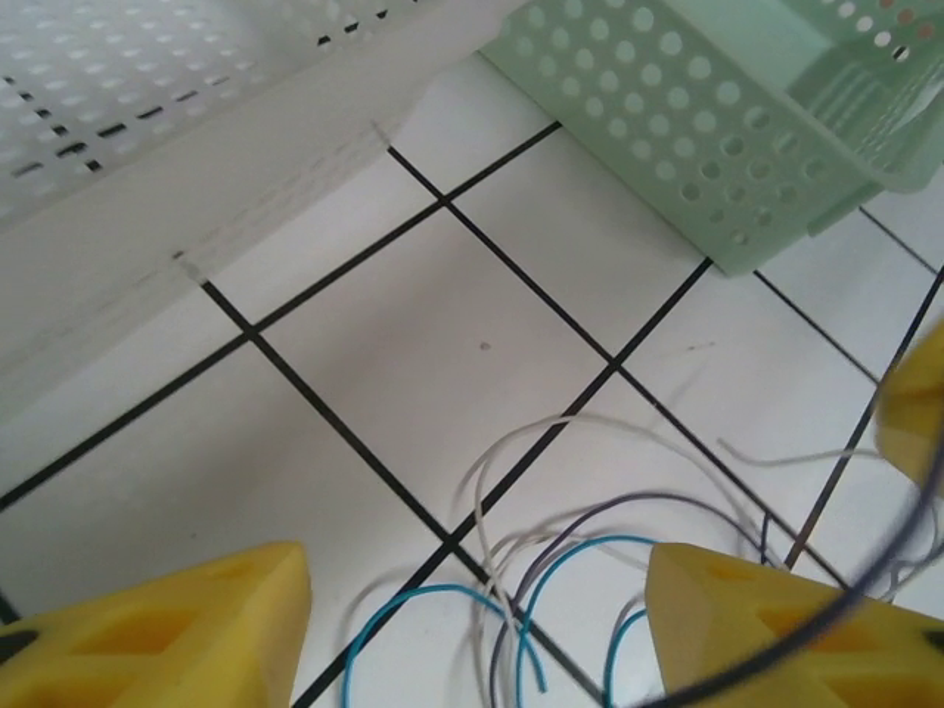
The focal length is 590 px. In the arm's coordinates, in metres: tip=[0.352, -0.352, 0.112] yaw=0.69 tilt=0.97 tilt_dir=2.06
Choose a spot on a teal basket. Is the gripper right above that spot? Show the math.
Teal basket: pixel (755, 118)
Going straight down, the gripper lands at: (386, 611)
Error right in the picture ≈ 0.115 m
Error up in the picture ≈ 0.166 m
Picture right, in the arm's axes = (cos(yaw), sin(yaw)) = (cos(0.69), sin(0.69)) = (0.771, 0.637)
Picture up, in the arm's axes = (-sin(yaw), cos(yaw)) = (-0.637, 0.771)
Move = error right · picture right + error up · picture up = 0.115 · (0.771, 0.637) + 0.166 · (-0.637, 0.771) = (-0.017, 0.201) m
Goal = tip + move = (0.352, -0.352) + (-0.017, 0.201) = (0.335, -0.151) m
Length of the move = √((-0.017)² + 0.201²) = 0.202 m
Lined up (within 0.02 m)? 0.202 ≥ 0.02, so no
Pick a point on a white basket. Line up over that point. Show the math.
White basket: pixel (133, 124)
Going straight down, the gripper lands at: (386, 611)
Error right in the picture ≈ -0.110 m
Error up in the picture ≈ 0.166 m
Picture right, in the arm's axes = (cos(yaw), sin(yaw)) = (cos(0.69), sin(0.69)) = (0.771, 0.637)
Picture up, in the arm's axes = (-sin(yaw), cos(yaw)) = (-0.637, 0.771)
Move = error right · picture right + error up · picture up = -0.110 · (0.771, 0.637) + 0.166 · (-0.637, 0.771) = (-0.191, 0.058) m
Goal = tip + move = (0.352, -0.352) + (-0.191, 0.058) = (0.161, -0.294) m
Length of the move = √((-0.191)² + 0.058²) = 0.200 m
Already lined up (within 0.02 m)? 0.200 ≥ 0.02, so no
